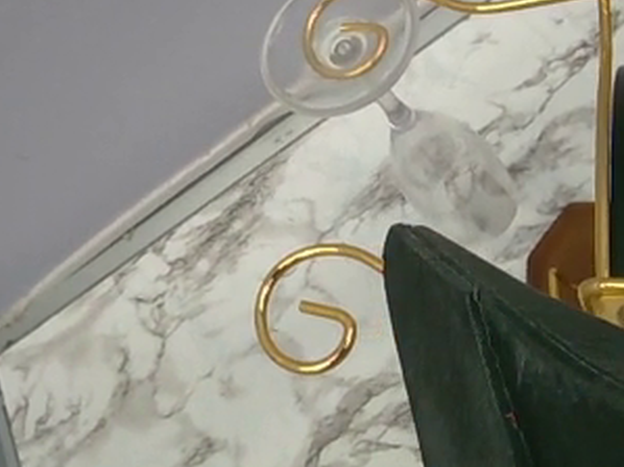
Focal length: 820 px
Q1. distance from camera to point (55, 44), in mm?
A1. Approximately 512mm.

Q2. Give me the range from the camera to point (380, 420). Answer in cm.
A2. Approximately 55.5cm.

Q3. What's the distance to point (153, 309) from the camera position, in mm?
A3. Approximately 649mm.

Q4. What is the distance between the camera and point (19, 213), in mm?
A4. Approximately 633mm.

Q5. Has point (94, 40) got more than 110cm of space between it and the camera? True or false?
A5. False.

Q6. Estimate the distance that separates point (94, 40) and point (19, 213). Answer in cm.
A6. Approximately 18.0cm.

